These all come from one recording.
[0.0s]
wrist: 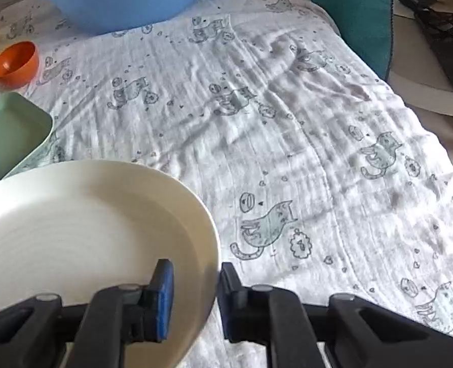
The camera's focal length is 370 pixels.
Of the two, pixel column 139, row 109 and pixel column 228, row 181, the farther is pixel column 139, row 109.
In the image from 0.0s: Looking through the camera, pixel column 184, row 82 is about 35.7 cm away.
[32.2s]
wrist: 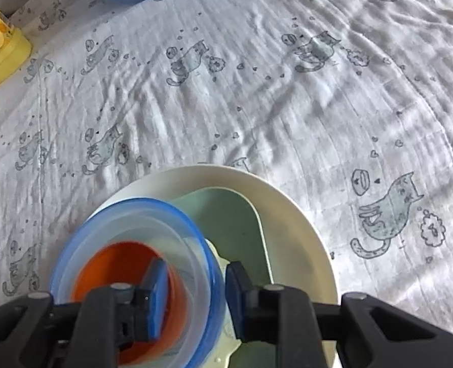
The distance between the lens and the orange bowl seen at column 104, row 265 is 16.6 cm.
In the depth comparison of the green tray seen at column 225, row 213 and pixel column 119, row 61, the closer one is the green tray seen at column 225, row 213.
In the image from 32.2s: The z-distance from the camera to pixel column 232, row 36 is 29.8 cm.
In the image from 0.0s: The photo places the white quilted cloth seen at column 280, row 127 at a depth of 30.5 cm.
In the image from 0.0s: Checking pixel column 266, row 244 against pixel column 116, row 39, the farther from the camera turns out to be pixel column 116, row 39.
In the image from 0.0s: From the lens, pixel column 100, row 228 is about 17.9 cm away.
